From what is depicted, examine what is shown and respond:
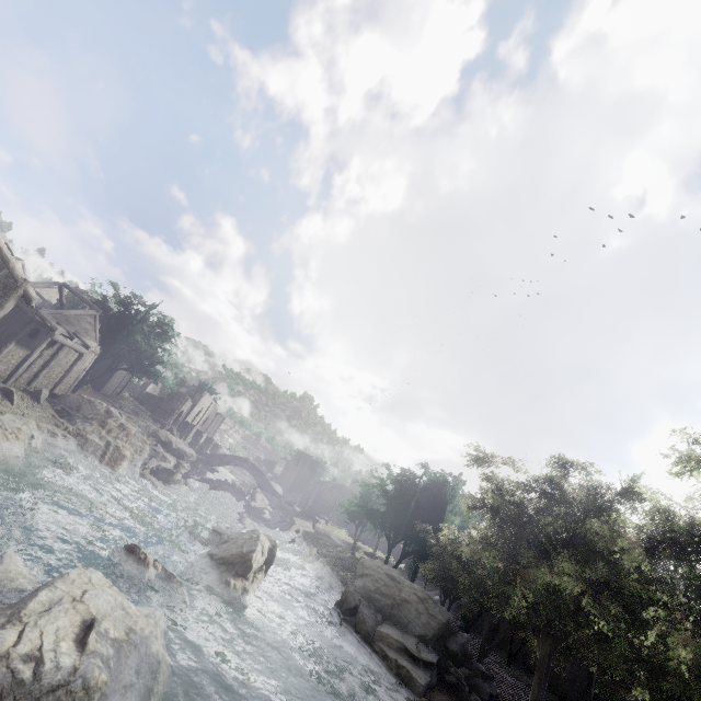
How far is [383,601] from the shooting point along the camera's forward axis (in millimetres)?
22438

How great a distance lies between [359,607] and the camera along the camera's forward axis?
2075 centimetres

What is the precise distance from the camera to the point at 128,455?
30.7 metres

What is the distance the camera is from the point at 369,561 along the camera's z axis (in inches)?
1000

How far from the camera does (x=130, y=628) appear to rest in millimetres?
10195

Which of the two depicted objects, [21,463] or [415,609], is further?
[415,609]

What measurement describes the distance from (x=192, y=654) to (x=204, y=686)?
1692mm

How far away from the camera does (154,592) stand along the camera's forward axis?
14.3 metres

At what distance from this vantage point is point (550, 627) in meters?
15.0

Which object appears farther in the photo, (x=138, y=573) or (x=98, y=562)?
(x=98, y=562)

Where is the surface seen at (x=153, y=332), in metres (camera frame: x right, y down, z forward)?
(-24.68, -2.27, 44.00)

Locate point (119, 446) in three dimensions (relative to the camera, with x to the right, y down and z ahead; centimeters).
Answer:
(-1981, 823, 3011)

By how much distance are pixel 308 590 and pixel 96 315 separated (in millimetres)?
30281

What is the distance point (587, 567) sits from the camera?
13305 mm

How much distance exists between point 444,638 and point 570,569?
1238 cm

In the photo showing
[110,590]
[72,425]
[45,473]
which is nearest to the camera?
[110,590]

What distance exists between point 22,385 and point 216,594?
24486 mm

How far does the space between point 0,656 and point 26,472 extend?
15786 mm

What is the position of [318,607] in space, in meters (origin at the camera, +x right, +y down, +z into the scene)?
(-2.14, 17.01, 23.22)

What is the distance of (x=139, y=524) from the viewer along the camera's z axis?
878 inches

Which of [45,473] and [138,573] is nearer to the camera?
[138,573]

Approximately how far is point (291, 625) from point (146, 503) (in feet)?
44.2

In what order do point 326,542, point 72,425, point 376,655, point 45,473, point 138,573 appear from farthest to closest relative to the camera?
point 326,542, point 72,425, point 45,473, point 376,655, point 138,573
